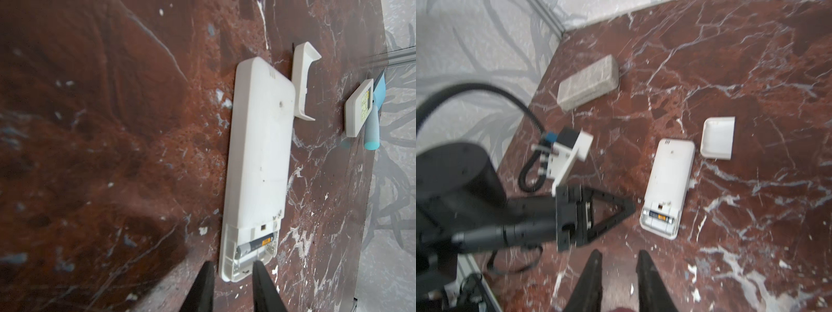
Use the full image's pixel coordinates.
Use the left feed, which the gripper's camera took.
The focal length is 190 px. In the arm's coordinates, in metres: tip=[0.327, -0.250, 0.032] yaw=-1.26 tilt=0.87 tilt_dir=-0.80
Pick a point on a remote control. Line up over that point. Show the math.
Remote control: pixel (259, 161)
Where the gripper would land: (202, 254)
Error right in the picture ~ 0.028 m
Error up in the picture ~ 0.051 m
Picture right, in the arm's axes = (cos(yaw), sin(yaw)) = (cos(-1.26), sin(-1.26)) = (0.306, -0.952)
Picture up, in the arm's axes = (-sin(yaw), cos(yaw)) = (0.952, 0.306)
Move = error right * picture right + error up * picture up = 0.028 * (0.306, -0.952) + 0.051 * (0.952, 0.306) = (0.057, -0.011) m
New position = tip + move = (0.327, -0.250) + (0.057, -0.011) = (0.384, -0.261) m
Distance to move = sqrt(0.057**2 + (-0.011)**2) = 0.058 m
Already lined up (within 0.02 m)? 0.058 >= 0.02, so no
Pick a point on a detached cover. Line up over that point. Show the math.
Detached cover: pixel (304, 83)
Where the gripper would land: (202, 254)
Error right in the picture ~ 0.108 m
Error up in the picture ~ 0.109 m
Picture right, in the arm's axes = (cos(yaw), sin(yaw)) = (cos(-1.26), sin(-1.26)) = (0.306, -0.952)
Picture up, in the arm's axes = (-sin(yaw), cos(yaw)) = (0.952, 0.306)
Move = error right * picture right + error up * picture up = 0.108 * (0.306, -0.952) + 0.109 * (0.952, 0.306) = (0.137, -0.069) m
New position = tip + move = (0.327, -0.250) + (0.137, -0.069) = (0.464, -0.319) m
Distance to move = sqrt(0.137**2 + (-0.069)**2) = 0.153 m
Already lined up (within 0.02 m)? 0.153 >= 0.02, so no
